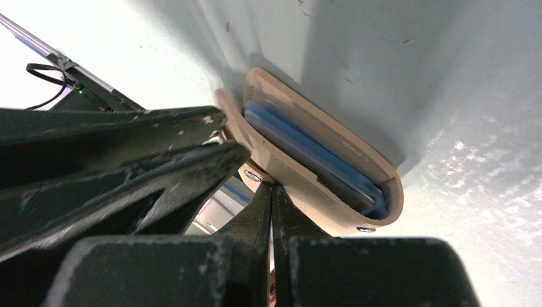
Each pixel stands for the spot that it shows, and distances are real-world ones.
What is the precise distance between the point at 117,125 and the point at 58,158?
2.0 cm

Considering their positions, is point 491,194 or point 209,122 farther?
point 209,122

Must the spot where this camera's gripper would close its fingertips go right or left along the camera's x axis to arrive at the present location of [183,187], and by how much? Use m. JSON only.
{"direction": "left", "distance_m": 0.032}

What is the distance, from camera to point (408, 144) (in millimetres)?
75

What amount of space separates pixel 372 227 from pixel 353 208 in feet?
0.033

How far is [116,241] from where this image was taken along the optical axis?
3.4cm

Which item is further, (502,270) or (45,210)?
(502,270)

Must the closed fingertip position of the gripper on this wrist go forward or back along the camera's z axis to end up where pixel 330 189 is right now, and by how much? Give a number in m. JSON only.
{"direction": "back", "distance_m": 0.047}

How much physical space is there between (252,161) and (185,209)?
0.116 feet

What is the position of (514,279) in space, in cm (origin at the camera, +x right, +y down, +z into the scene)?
(8.5, 4.4, 9.6)

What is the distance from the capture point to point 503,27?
0.134 ft

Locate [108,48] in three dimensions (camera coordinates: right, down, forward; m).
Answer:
(-0.113, -0.073, 0.188)

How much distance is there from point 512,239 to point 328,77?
71 millimetres

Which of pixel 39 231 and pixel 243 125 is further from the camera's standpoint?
pixel 243 125

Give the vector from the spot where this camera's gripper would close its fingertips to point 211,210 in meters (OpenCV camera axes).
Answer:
(-0.128, 0.098, 0.424)

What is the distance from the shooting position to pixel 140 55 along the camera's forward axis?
0.158 meters

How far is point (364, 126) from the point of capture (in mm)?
80

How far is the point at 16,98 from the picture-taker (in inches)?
22.04

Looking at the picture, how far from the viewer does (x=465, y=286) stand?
0.031 meters

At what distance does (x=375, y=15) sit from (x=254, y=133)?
0.061 metres

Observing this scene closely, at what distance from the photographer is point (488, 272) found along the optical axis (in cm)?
10.4

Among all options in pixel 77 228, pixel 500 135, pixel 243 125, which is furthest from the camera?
pixel 243 125

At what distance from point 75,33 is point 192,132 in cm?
18.2

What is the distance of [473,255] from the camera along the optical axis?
0.101 meters

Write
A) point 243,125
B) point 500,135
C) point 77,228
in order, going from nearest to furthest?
point 500,135
point 77,228
point 243,125

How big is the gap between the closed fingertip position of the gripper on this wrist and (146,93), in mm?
145

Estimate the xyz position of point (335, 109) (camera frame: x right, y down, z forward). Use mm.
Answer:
(19, -14, 83)
